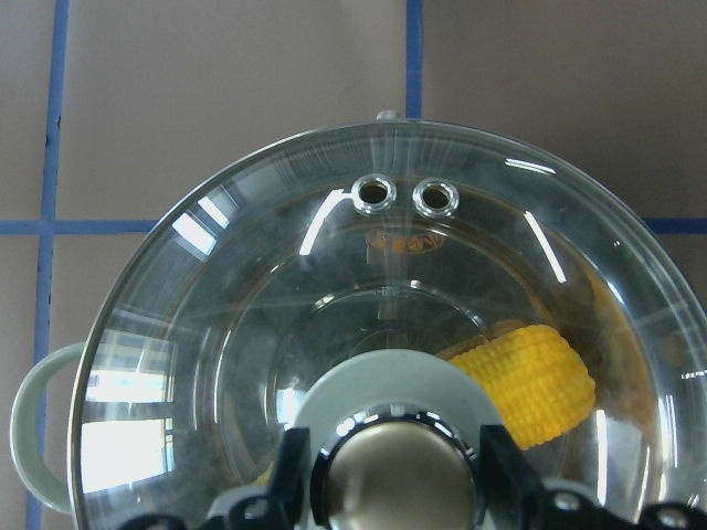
Query: Ignoring left-right and up-down, how far ahead of the fingers along the gripper's pointing direction is the lid near (288, 278)? Use cm.
Result: 8.5
Query: Along the gripper's forward direction, how far do the fingertips have left to the corn near (536, 380)? Use cm.
Result: 6.6
Query: From the wrist camera, does the lid near (288, 278) show up left or right of the gripper?
Result: left
Query: How far do I need to slide sideways to line up with the corn near (536, 380)? Use cm.
Result: right 6.7
